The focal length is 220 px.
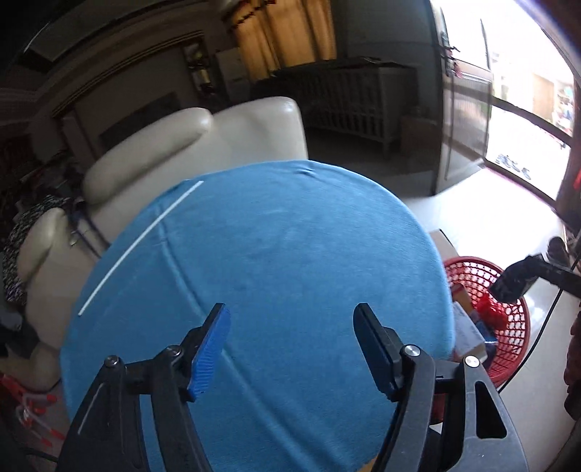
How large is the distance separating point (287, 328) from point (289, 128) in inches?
31.01

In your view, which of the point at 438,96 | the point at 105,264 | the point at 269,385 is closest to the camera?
the point at 269,385

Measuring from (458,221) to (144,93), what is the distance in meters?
5.055

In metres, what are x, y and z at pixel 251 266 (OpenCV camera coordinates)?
(-0.064, 0.030, 0.368)

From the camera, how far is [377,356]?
0.077 metres

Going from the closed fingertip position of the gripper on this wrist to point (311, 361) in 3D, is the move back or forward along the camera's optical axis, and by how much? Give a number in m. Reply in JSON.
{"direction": "forward", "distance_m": 0.109}

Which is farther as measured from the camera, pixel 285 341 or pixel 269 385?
pixel 285 341

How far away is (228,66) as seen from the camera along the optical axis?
3120 millimetres

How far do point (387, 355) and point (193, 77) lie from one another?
5.067 metres

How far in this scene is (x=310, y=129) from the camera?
8.222ft

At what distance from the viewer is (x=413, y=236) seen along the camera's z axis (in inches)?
13.20

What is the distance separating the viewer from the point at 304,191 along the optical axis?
495mm

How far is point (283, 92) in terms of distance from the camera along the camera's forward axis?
2.637 m

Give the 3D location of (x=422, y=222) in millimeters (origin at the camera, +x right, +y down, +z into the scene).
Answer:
(800, -159, 1171)

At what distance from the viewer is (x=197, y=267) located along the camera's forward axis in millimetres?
396

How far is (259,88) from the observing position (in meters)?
3.292

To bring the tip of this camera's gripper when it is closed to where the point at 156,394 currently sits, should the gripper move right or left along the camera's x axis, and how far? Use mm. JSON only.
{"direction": "left", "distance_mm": 42}

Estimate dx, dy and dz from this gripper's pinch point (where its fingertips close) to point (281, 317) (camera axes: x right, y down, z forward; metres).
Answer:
(-0.011, 0.058, 0.160)

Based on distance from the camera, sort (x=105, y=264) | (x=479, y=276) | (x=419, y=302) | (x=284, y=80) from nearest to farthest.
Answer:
(x=419, y=302)
(x=479, y=276)
(x=105, y=264)
(x=284, y=80)

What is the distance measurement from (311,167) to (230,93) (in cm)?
426.6

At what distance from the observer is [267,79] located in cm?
299.4

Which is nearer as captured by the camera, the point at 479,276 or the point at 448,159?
the point at 479,276

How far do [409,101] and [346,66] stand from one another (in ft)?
2.115

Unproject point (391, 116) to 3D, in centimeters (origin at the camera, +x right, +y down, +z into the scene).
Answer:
(85.5, -111.7, 148.6)

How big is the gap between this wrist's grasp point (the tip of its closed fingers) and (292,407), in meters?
0.159

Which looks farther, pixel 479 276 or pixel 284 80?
pixel 284 80

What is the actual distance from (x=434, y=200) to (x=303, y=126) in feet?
5.906
